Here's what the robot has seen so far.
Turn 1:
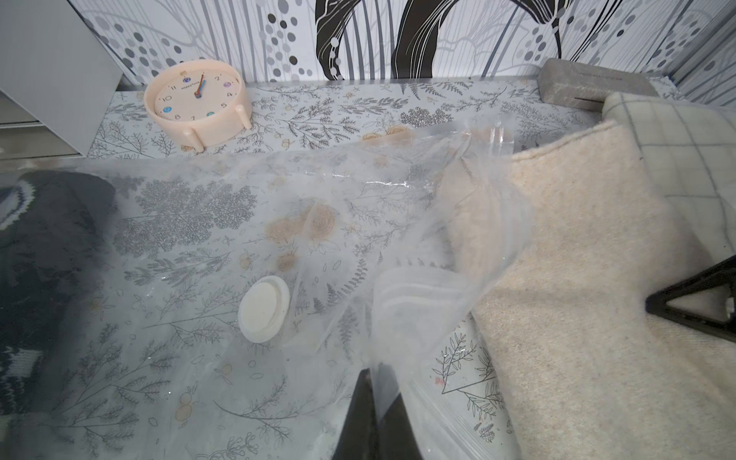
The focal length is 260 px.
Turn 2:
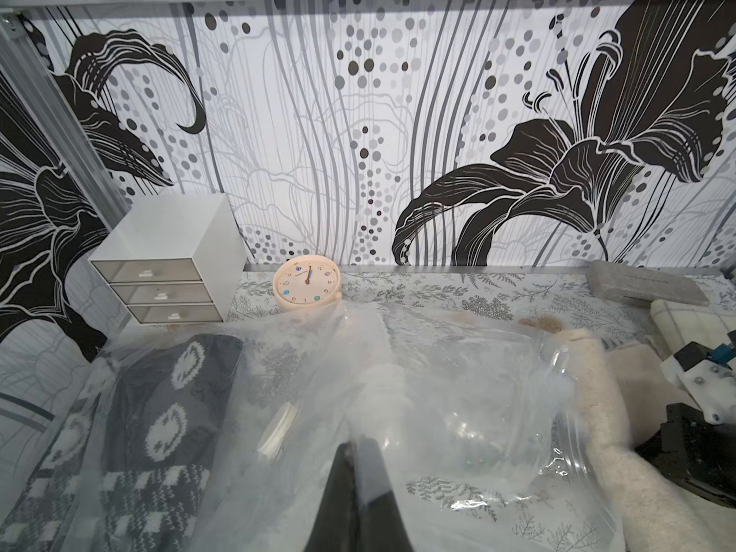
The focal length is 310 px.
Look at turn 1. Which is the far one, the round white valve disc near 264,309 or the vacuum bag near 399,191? Looks like the vacuum bag.
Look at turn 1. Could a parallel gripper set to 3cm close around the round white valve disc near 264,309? no
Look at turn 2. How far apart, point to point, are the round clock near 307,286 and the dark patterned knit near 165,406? Just about 26.7cm.
